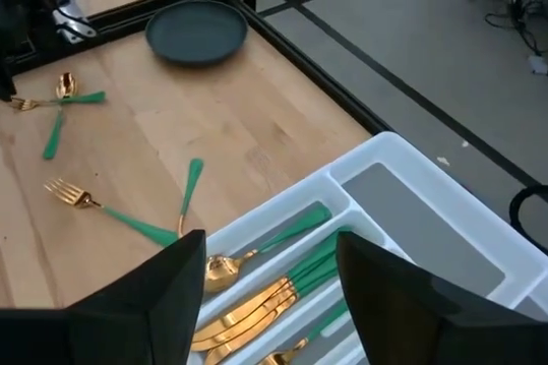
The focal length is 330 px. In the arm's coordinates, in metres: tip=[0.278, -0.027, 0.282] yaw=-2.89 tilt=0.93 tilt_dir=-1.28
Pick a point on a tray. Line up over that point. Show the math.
Tray: at (423, 203)
Spot straight below the gripper: (265, 344)
Error right in the picture ≈ 0.220 m
Error up in the picture ≈ 0.175 m
Picture right, in the arm's axes = (cos(yaw), sin(yaw)) = (cos(-2.89), sin(-2.89)) = (-0.969, -0.249)
Picture up, in the arm's axes = (-sin(yaw), cos(yaw)) = (0.249, -0.969)
Move = error right × picture right + error up × picture up = 0.220 × (-0.969, -0.249) + 0.175 × (0.249, -0.969) = (-0.170, -0.224) m
New position = tip + move = (0.278, -0.027) + (-0.170, -0.224) = (0.108, -0.251) m
Distance to move = √((-0.170)² + (-0.224)²) = 0.281 m
Lined up already (within 0.02 m)? 0.281 ≥ 0.02, so no
